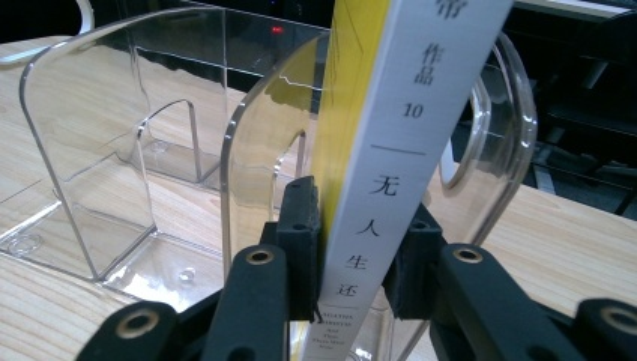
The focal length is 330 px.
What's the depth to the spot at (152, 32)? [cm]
17.9 cm
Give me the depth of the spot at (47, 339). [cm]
15.7 cm
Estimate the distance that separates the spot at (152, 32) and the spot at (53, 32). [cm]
130.4 cm
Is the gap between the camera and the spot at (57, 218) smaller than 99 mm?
No
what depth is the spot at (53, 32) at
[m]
1.107 m
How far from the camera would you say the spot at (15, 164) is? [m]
0.251 m
